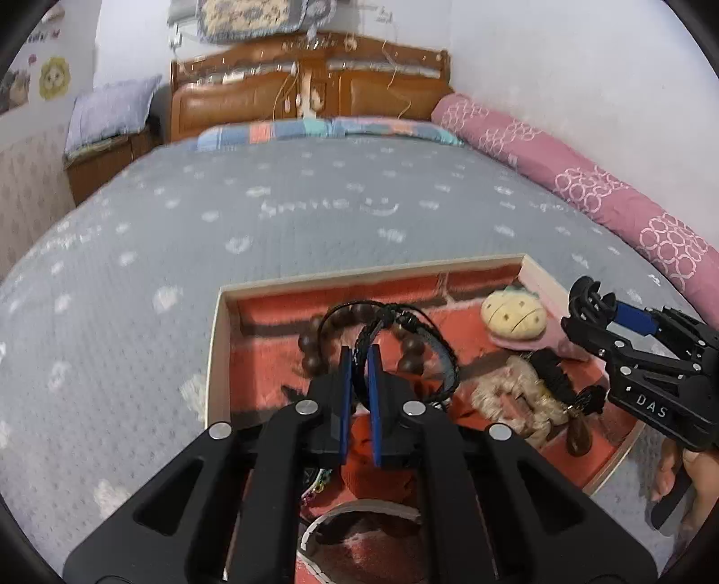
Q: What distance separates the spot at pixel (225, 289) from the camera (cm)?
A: 20.7
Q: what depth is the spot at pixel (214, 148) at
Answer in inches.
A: 37.0
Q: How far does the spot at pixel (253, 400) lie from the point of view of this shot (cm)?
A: 16.8
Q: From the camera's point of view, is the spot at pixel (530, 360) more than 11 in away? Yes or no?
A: no
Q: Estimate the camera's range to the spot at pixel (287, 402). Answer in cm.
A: 16.9
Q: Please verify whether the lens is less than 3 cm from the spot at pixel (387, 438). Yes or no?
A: no
